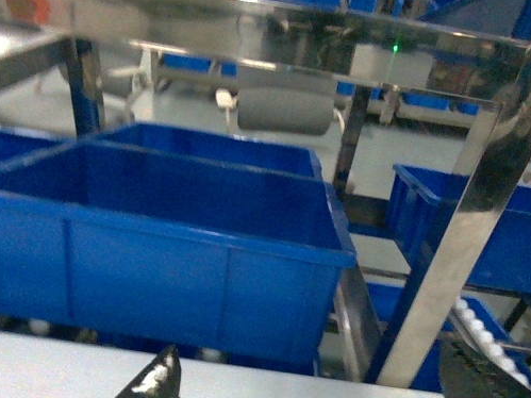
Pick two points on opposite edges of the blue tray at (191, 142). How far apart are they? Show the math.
True size ~ 46.4 cm
Opposite edges: (118, 129), (321, 165)
Apparent size = sqrt((321 - 118)**2 + (165 - 129)**2) = 206 px
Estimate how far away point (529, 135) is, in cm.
30.3
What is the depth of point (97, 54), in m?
0.961
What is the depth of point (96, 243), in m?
0.491
